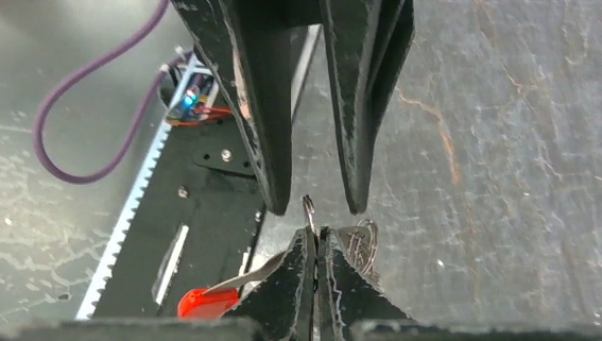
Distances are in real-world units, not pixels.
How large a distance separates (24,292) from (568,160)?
50.5 centimetres

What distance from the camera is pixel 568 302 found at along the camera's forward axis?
36.4 cm

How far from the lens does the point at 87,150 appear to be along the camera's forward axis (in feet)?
1.528

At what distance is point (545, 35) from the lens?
1.619 ft

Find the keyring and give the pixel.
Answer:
[308,208]

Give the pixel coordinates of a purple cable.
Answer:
(40, 125)

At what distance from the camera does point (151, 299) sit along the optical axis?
39.0cm

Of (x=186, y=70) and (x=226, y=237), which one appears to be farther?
(x=186, y=70)

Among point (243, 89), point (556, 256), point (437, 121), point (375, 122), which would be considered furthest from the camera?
point (437, 121)

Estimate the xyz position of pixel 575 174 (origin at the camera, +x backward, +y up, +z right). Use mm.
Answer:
(-415, -4, 258)

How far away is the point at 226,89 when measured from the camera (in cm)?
14.7

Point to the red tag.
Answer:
(206,302)

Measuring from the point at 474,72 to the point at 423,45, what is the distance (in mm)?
63

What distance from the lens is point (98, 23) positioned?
54.3 centimetres

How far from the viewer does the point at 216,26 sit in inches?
5.40

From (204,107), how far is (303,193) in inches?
5.30

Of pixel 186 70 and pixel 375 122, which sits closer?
pixel 375 122

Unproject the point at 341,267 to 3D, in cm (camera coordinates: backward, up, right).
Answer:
(-10.5, -2.2, 0.9)

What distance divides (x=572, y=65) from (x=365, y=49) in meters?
0.439

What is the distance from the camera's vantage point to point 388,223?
1.339 feet
